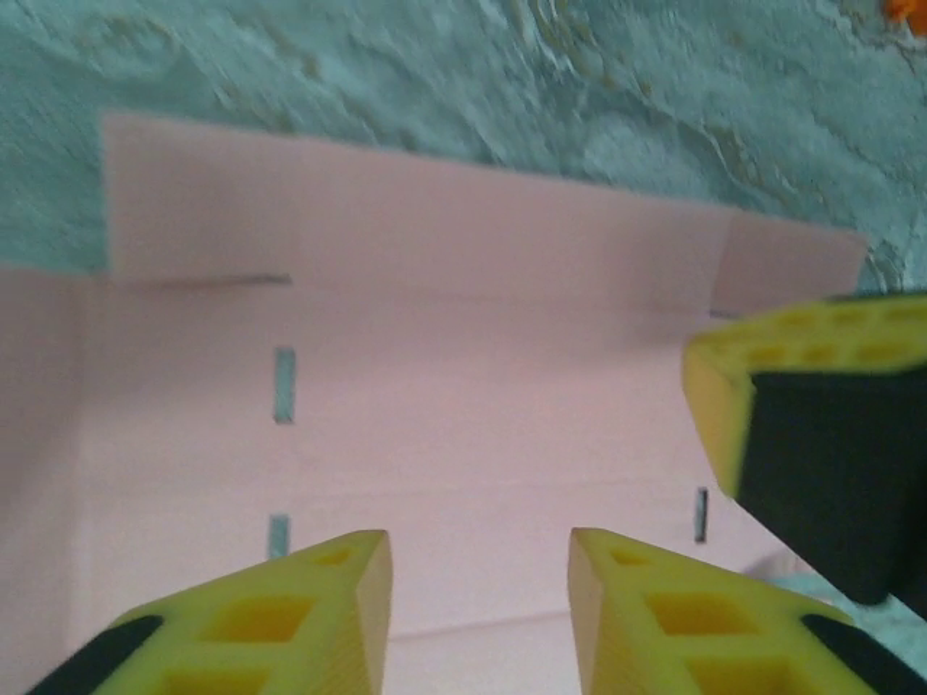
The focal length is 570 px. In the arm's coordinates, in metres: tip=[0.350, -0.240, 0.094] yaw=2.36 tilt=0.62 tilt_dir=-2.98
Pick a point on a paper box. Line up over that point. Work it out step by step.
Paper box: at (484, 325)
Where the gripper would land: (377, 480)
Error right in the image ≈ 0.033 m
Error up in the image ≈ 0.045 m
Image right, in the arm's axes = (cos(yaw), sin(yaw)) = (cos(2.36), sin(2.36)) = (-0.710, 0.704)
Image up, in the arm's axes = (-sin(yaw), cos(yaw)) = (-0.704, -0.710)
Move = error right * image right + error up * image up = 0.033 * (-0.710, 0.704) + 0.045 * (-0.704, -0.710) = (-0.055, -0.009) m
Target = tip + move = (0.350, -0.240) + (-0.055, -0.009) = (0.295, -0.249) m
Distance to move = sqrt((-0.055)^2 + (-0.009)^2) = 0.056 m
Lined up already (within 0.02 m)? 0.056 >= 0.02, so no
